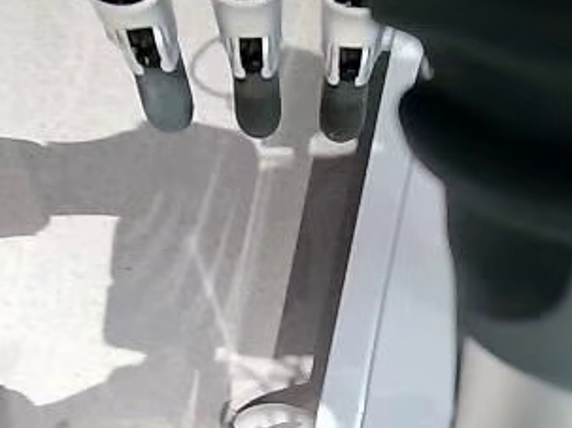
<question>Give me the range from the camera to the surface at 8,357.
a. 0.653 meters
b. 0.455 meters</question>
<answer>a. 0.653 meters</answer>
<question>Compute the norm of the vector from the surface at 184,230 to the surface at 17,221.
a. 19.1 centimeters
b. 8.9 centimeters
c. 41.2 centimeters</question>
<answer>a. 19.1 centimeters</answer>
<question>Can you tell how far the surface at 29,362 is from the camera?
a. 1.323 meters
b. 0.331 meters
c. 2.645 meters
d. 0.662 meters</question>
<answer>d. 0.662 meters</answer>
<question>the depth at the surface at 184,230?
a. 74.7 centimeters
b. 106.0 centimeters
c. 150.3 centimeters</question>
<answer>a. 74.7 centimeters</answer>
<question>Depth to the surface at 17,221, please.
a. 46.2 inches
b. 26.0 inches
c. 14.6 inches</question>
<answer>b. 26.0 inches</answer>
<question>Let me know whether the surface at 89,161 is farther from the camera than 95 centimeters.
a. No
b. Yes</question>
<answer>a. No</answer>
